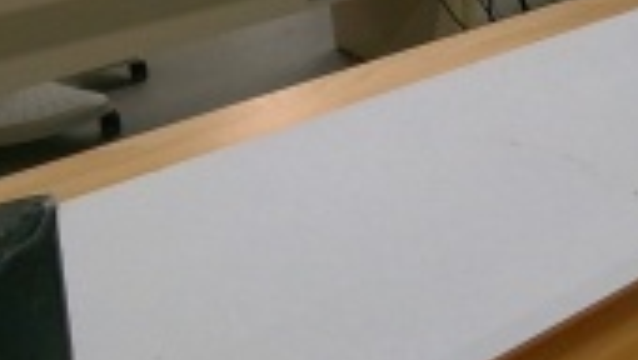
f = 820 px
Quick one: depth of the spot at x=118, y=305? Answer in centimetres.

31.7 centimetres

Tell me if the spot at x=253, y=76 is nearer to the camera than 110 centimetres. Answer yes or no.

no

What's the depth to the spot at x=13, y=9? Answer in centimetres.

132.7 centimetres

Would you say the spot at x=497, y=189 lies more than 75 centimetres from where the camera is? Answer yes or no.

no

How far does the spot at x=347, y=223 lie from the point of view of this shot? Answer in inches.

13.8 inches

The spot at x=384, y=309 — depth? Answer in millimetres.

296 millimetres

